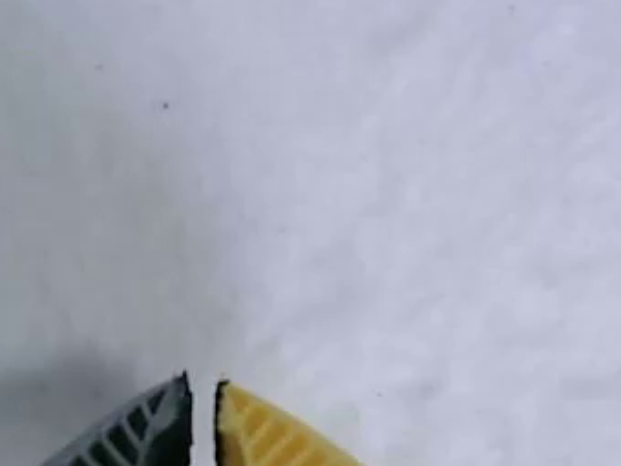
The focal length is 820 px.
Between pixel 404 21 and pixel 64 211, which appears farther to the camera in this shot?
pixel 404 21

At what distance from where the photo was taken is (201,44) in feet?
0.493

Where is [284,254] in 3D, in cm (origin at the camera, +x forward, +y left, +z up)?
(14.7, 0.5, -0.4)

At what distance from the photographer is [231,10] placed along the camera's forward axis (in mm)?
153

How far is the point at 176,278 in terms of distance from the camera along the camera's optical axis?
0.141 metres

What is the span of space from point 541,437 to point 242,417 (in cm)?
6.3

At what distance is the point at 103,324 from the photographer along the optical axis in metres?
0.136

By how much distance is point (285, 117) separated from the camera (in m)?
0.152

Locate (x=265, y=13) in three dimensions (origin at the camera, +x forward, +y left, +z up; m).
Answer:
(0.155, 0.008, 0.040)

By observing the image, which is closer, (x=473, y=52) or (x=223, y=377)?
(x=223, y=377)

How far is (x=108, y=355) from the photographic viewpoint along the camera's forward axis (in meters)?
0.136

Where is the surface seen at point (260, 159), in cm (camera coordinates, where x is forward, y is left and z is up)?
(14.9, 0.9, 1.3)

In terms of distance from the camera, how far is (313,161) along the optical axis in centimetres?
15.1

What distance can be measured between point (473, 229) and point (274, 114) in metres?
0.043

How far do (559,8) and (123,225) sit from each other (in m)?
0.097

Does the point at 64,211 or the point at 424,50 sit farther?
the point at 424,50

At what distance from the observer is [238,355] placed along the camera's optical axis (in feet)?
0.463

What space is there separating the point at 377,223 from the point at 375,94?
25 millimetres

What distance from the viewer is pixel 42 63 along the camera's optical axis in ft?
0.467

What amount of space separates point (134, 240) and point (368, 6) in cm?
6.3
